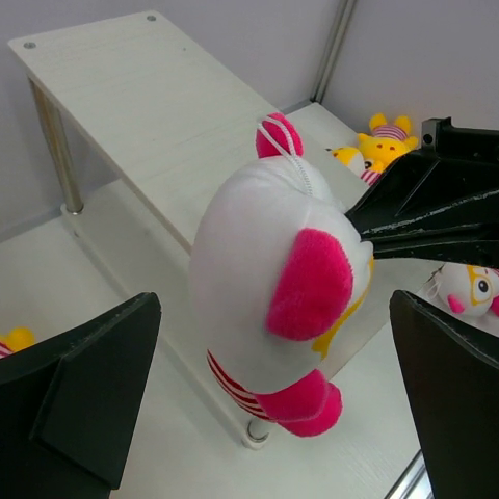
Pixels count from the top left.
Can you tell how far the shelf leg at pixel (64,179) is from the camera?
615 mm
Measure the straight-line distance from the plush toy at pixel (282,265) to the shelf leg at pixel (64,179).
571 mm
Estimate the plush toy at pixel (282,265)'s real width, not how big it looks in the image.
80 mm
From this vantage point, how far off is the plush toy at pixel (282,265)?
155 mm
